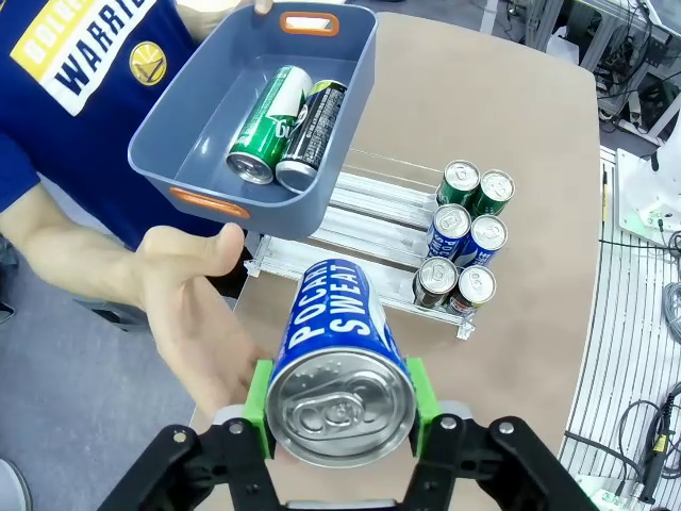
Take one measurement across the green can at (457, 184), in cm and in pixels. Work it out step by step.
Actual size: about 5.0 cm
Opposite edges: (443, 179), (476, 191)
Size in pixels = sqrt((476 - 443)^2 + (191 - 179)^2) = 35 px
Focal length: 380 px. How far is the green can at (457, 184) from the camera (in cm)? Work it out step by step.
Distance from the camera = focal length * actual size / size in pixels = 380 * 5.0 / 35 = 54.3 cm
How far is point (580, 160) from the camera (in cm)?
67.8
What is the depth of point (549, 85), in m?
0.749
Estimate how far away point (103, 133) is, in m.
0.419
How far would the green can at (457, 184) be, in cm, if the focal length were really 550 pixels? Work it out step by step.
Distance from the camera = focal length * actual size / size in pixels = 550 * 5.0 / 35 = 78.6 cm
